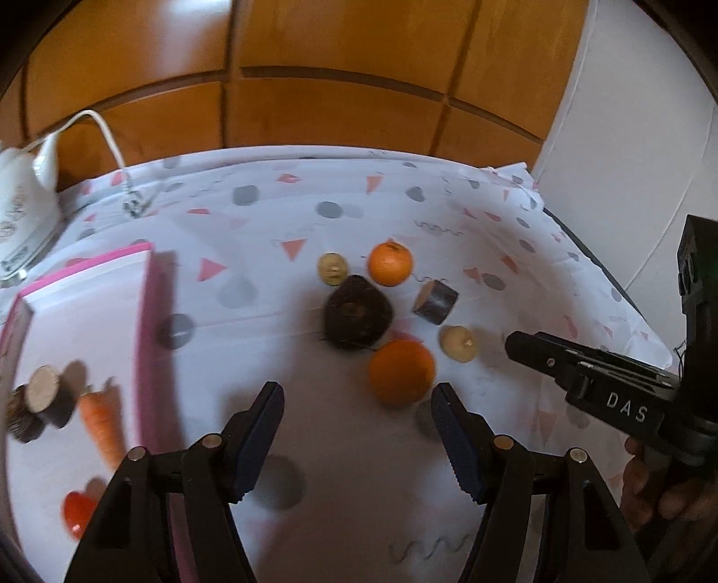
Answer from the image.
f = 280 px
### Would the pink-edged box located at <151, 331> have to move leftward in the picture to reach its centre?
No

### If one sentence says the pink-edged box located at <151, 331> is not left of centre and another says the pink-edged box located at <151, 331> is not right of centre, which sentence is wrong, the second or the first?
The first

